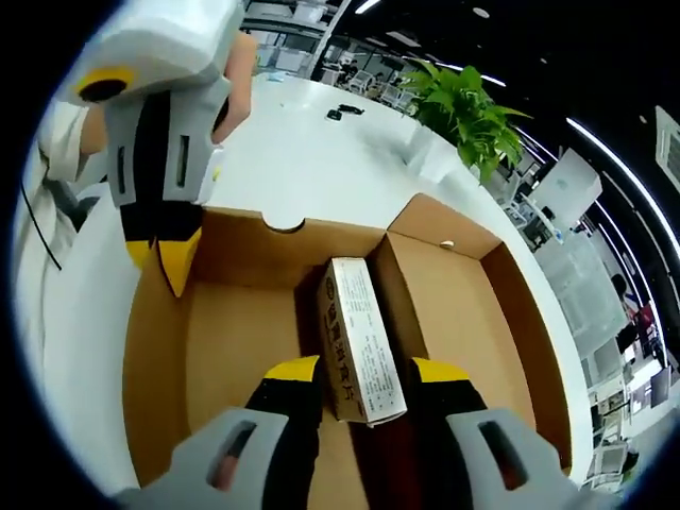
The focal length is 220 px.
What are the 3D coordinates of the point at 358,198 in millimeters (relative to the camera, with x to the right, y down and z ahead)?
(1, -100, 357)

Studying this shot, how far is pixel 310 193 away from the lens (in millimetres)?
313

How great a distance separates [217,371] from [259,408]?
103 millimetres

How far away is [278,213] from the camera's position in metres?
0.263

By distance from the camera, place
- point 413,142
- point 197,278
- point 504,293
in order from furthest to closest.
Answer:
point 413,142, point 504,293, point 197,278

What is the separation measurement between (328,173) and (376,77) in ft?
17.437

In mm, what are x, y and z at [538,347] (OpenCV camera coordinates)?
(186, 91, 161)

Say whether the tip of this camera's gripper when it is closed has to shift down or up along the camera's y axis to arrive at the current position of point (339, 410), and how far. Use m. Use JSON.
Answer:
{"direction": "down", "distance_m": 0.058}

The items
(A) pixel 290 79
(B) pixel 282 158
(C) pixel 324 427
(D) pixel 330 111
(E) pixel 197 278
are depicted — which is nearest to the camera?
(C) pixel 324 427

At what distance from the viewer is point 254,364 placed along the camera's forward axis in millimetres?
148

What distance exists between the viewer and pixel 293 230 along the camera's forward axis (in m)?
0.146

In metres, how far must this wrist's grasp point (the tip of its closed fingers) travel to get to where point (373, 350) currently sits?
0.003

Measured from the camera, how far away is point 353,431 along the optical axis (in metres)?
0.143

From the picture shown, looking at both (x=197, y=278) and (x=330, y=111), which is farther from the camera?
(x=330, y=111)

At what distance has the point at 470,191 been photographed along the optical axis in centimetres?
72.9

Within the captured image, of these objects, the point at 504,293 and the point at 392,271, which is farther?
the point at 504,293

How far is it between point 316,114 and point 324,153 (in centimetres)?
28.7

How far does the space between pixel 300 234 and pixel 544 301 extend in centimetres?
72.0

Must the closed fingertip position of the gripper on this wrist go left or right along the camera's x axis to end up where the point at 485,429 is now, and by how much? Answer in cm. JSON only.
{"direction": "right", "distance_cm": 2.3}

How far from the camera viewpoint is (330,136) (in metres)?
0.490

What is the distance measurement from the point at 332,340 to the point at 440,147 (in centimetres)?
50.9

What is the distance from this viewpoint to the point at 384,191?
41.1cm

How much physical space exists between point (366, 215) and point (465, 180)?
0.715m

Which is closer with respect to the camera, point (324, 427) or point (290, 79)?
point (324, 427)

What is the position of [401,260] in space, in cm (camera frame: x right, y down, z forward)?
(3.0, 0.1, 15.4)

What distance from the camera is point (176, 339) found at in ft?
0.363

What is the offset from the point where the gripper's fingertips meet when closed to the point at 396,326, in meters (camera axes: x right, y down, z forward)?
(0.014, -0.011, 0.014)
